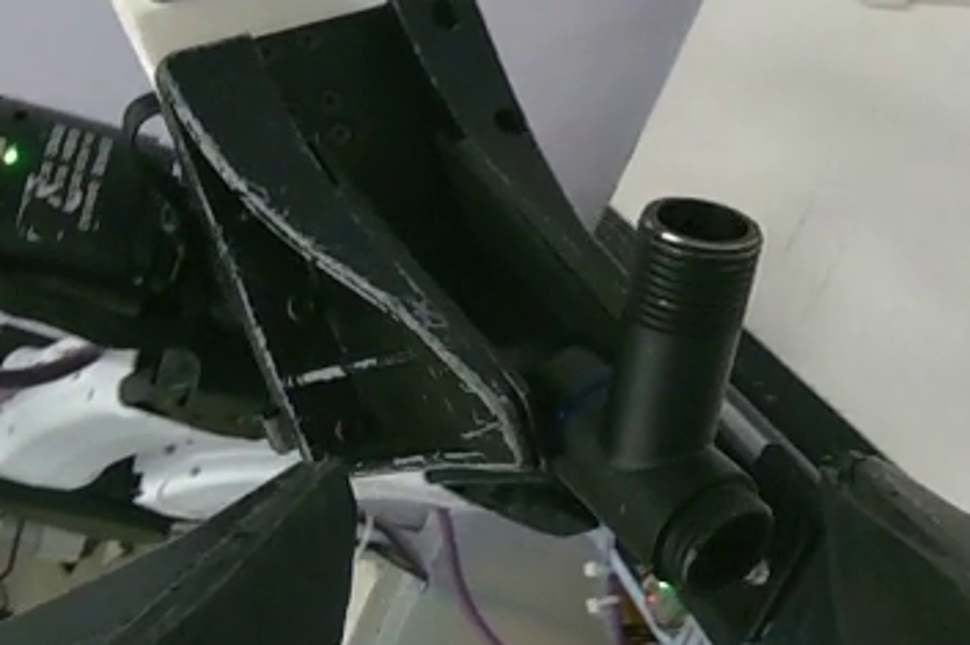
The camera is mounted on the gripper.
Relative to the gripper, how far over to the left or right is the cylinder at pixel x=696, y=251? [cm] Close to 1.6 centimetres to the right.
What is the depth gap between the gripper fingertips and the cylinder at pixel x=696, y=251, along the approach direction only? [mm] 33 millimetres ahead.
